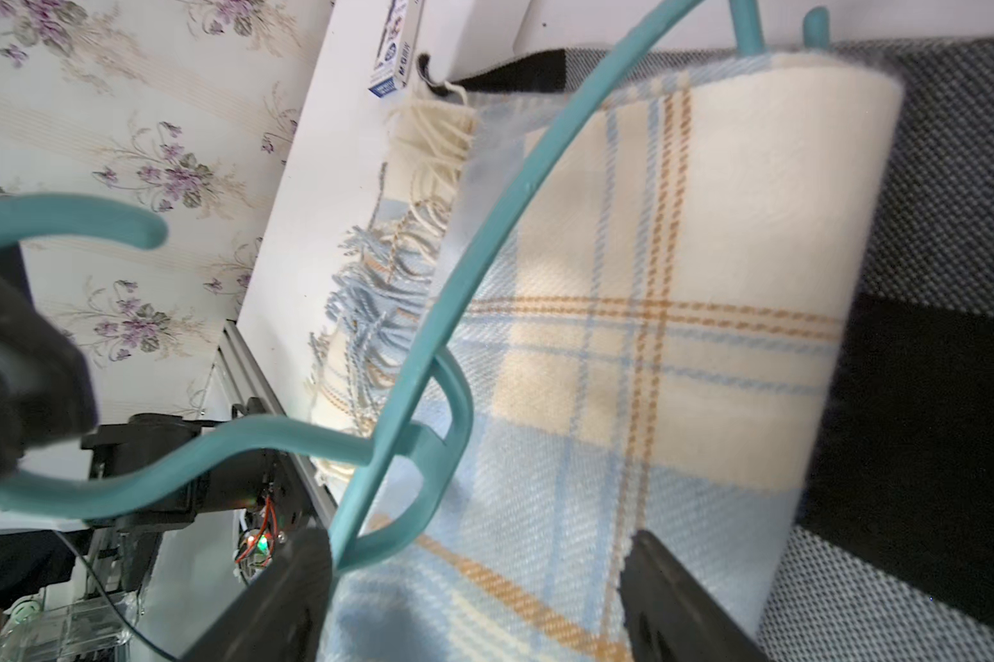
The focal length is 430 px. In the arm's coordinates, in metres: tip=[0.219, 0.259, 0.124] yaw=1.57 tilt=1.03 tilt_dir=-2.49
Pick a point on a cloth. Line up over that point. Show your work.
Cloth: pixel (643, 345)
Going straight down, the gripper lands at: (671, 505)
Offset right in the picture ≈ 0.017 m (measured parallel to the ground, though from here the point appears left of the landing spot)
Offset up in the picture ≈ 0.051 m
Picture right, in the arm's axes = (cos(yaw), sin(yaw)) = (cos(1.57), sin(1.57)) = (0.001, 1.000)
Picture up, in the arm's axes = (-sin(yaw), cos(yaw)) = (-1.000, 0.001)
Move = offset right · picture right + offset up · picture up = 0.017 · (0.001, 1.000) + 0.051 · (-1.000, 0.001) = (-0.051, 0.017) m
Target = tip + move = (0.219, 0.259) + (-0.051, 0.017) = (0.168, 0.276) m
Length of the move = √((-0.051)² + 0.017²) = 0.054 m
Already lined up (within 0.02 m)? 0.054 ≥ 0.02, so no
